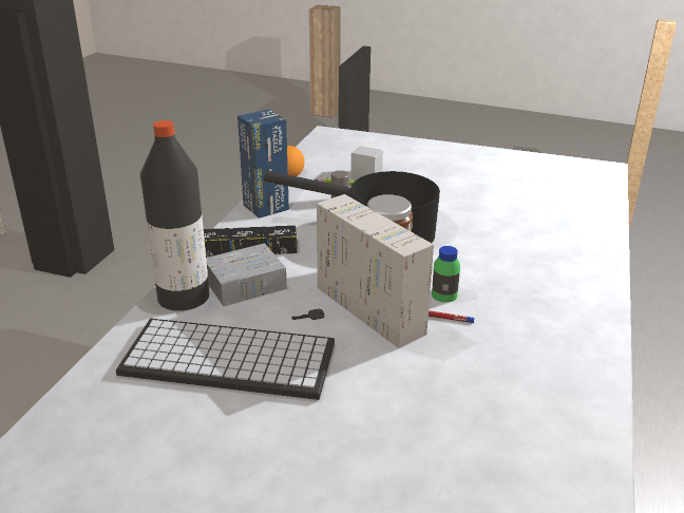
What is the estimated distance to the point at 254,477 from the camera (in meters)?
0.91

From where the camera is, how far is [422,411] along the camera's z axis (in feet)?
3.32

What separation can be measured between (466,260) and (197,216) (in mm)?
506

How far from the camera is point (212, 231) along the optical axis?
4.489 feet

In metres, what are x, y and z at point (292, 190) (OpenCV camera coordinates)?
(-0.108, -0.146, 1.608)

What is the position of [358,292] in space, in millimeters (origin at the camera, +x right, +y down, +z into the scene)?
(26, 58, 1171)

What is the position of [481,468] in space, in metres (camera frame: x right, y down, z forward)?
(0.174, 0.264, 0.926)

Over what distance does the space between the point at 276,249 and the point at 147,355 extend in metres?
0.36

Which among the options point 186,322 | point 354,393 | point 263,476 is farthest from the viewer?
point 186,322

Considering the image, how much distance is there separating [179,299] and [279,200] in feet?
1.25

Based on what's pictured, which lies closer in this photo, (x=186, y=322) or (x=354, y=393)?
(x=354, y=393)

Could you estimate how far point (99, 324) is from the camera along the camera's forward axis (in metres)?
2.46

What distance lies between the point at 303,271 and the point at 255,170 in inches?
9.95

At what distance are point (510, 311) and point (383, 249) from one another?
0.904 ft

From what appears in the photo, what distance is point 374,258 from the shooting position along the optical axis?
3.627ft

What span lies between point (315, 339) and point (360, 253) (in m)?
0.15

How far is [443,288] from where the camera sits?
4.019 ft

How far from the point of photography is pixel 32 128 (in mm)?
2410

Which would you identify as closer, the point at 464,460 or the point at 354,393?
the point at 464,460

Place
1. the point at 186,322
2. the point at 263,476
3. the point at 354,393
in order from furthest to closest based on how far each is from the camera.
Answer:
1. the point at 186,322
2. the point at 354,393
3. the point at 263,476

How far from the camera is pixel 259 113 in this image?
145.1 cm

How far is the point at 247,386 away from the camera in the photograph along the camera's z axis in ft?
3.40
